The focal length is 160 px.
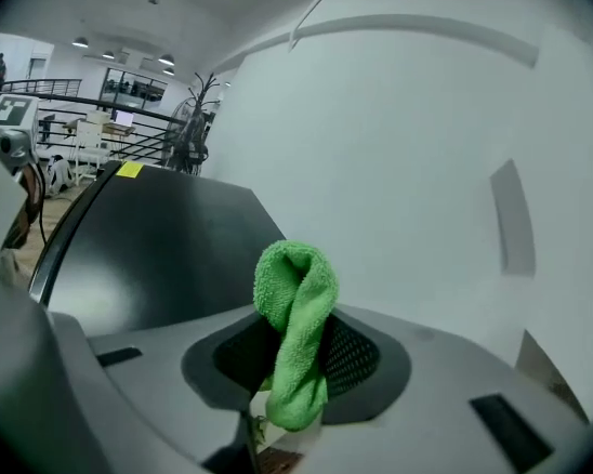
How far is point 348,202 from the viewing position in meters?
0.532

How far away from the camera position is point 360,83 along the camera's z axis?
17.63 inches

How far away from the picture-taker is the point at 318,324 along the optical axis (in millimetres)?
80

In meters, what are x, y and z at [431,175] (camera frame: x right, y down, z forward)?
(0.374, -0.165, 0.356)

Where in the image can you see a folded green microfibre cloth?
(293,323)

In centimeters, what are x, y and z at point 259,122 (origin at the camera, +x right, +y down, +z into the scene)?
(-23.7, -70.9, 87.1)

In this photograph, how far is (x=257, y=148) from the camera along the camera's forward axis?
2.874 ft

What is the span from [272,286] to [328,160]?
0.594m

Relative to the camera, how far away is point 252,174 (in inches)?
35.45

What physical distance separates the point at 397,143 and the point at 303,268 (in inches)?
20.88

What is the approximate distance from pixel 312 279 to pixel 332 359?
50 mm

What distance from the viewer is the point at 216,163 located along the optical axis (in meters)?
1.279

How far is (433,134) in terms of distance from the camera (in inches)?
12.99

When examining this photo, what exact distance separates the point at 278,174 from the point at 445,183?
665 mm

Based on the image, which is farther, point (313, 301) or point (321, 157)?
point (321, 157)

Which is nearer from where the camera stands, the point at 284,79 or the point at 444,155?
the point at 444,155

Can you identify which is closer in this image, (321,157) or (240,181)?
(321,157)

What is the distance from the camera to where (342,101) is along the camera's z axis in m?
0.509
